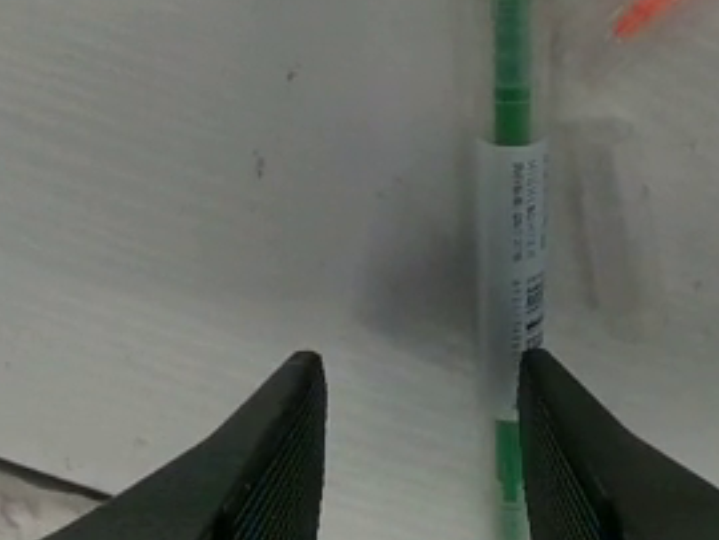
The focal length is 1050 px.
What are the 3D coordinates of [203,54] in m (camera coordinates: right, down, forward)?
(-0.021, -0.029, 0.144)

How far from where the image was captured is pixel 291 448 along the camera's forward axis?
0.365 feet

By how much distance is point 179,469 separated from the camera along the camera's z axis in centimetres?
10.2

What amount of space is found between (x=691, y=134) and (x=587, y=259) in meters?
0.025

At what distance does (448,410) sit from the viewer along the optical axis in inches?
6.88

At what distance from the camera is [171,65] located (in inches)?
5.72

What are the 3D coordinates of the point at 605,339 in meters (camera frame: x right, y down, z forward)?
(0.039, 0.011, 0.163)

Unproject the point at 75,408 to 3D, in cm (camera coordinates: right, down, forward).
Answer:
(-4.8, 2.3, 18.3)

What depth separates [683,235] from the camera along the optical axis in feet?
0.497

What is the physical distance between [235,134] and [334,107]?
0.049ft

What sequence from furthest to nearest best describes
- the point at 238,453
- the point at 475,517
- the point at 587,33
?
the point at 475,517, the point at 587,33, the point at 238,453

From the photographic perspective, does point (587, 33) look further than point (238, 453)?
Yes

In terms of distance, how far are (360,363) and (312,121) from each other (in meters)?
0.044

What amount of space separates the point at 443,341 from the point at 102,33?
0.069 meters

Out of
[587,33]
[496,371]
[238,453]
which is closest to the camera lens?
[238,453]

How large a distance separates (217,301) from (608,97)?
2.70 inches

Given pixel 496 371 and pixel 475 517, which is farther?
pixel 475 517

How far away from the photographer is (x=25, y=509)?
0.192 meters

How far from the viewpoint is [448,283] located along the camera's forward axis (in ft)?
0.527

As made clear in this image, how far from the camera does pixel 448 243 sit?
6.16 inches

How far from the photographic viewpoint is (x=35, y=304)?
17.1 centimetres

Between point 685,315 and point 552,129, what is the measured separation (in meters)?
0.039

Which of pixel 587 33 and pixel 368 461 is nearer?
pixel 587 33
